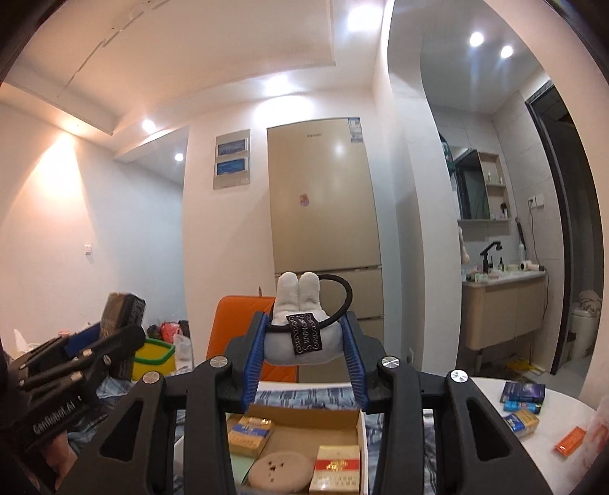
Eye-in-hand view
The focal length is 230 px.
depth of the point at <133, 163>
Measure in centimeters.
Roughly 231.7cm
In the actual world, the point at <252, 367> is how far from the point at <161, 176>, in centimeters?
Roughly 367.2cm
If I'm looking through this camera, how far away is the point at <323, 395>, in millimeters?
Roughly 417mm
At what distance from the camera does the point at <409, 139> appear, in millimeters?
Roughly 1133mm
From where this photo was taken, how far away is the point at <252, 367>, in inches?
Roughly 3.0in
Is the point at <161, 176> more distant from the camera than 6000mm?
No
